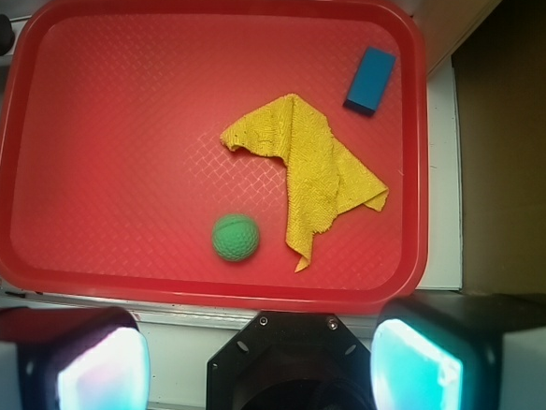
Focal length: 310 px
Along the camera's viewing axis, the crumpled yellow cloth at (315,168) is 28 cm out.
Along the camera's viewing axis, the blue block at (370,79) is 30 cm out.
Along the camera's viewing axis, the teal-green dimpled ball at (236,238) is 25 cm out.
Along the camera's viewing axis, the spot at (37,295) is 27 cm out.
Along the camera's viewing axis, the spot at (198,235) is 28 cm out.
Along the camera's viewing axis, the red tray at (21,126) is 29 cm out.
